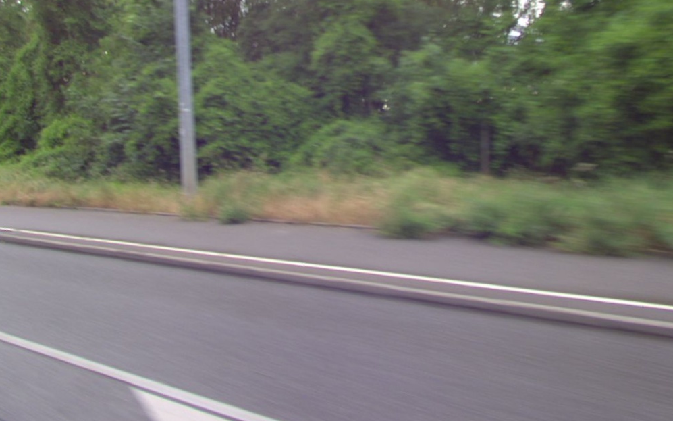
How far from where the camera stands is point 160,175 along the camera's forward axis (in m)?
20.4

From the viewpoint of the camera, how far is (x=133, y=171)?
65.9 ft

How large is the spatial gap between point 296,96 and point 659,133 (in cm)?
884

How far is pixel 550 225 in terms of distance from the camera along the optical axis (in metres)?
8.99

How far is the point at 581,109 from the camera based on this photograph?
12.6 metres

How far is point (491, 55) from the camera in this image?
17.9m

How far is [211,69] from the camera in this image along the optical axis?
674 inches

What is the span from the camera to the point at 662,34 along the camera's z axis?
11607mm

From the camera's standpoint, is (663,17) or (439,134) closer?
(663,17)

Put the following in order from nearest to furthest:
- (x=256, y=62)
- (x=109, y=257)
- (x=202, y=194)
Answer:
1. (x=109, y=257)
2. (x=202, y=194)
3. (x=256, y=62)

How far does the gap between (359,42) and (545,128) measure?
6.00 meters

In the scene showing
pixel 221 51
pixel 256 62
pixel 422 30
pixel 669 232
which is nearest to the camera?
pixel 669 232

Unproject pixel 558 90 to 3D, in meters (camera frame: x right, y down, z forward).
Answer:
(4.13, -2.21, 13.01)

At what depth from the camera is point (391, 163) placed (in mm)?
15084

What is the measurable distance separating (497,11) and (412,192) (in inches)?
377

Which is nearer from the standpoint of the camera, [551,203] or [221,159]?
[551,203]

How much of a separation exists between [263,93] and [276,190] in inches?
229

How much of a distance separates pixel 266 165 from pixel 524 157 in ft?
20.3

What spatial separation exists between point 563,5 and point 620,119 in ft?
9.76

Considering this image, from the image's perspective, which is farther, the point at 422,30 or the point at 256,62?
the point at 256,62

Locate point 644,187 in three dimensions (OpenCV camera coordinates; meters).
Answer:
(4.20, -0.33, 9.75)

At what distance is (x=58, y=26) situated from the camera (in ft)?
97.0

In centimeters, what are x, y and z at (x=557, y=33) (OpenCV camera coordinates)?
(478, -377, 1503)
